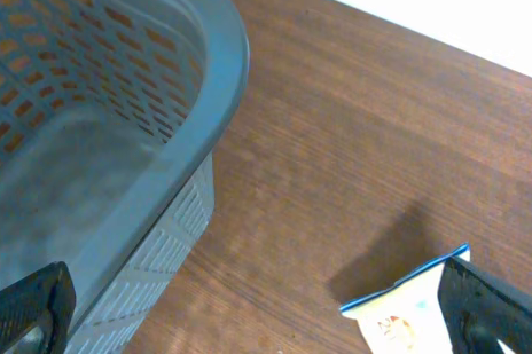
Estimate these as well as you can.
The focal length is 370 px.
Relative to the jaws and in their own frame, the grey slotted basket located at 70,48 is 18 cm to the left, 0 cm up and 29 cm forward.
